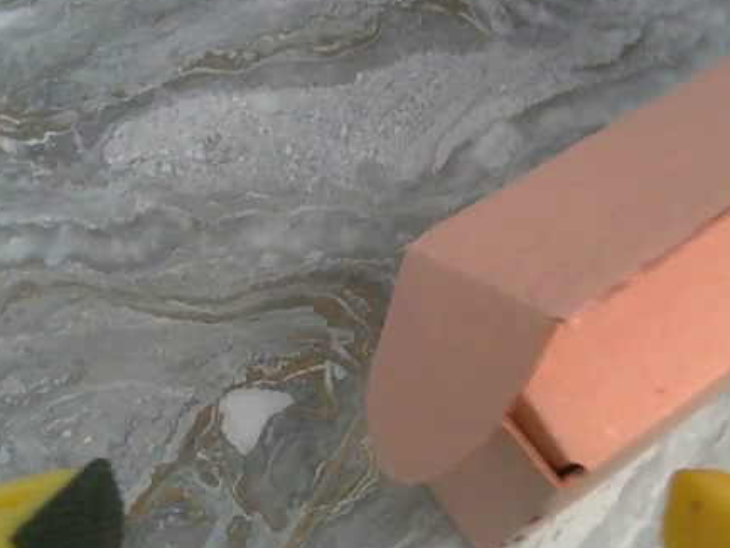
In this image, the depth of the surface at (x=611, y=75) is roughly 0.27 metres.
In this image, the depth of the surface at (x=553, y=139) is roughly 0.25 metres.
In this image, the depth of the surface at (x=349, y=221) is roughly 0.23 metres.
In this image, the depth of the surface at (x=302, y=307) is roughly 0.22 metres.
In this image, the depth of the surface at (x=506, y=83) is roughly 0.27 metres.
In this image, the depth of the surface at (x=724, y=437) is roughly 0.19 metres.
